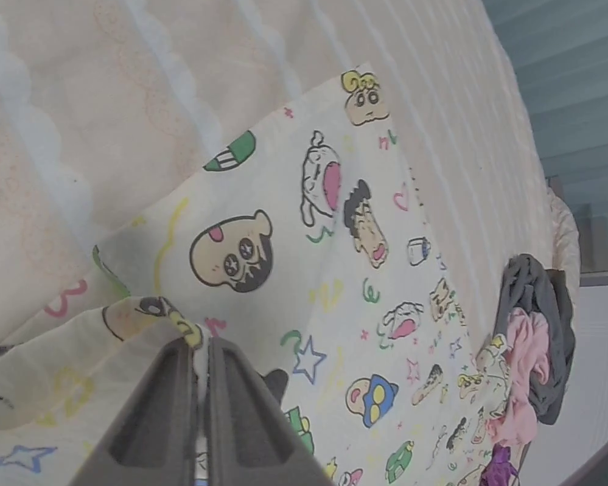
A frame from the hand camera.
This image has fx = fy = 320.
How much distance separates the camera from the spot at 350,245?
214 millimetres
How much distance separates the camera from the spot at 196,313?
134 millimetres
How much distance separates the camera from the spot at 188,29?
138 millimetres
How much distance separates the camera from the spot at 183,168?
138 millimetres
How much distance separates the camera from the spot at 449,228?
350 millimetres
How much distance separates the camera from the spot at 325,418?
200 millimetres
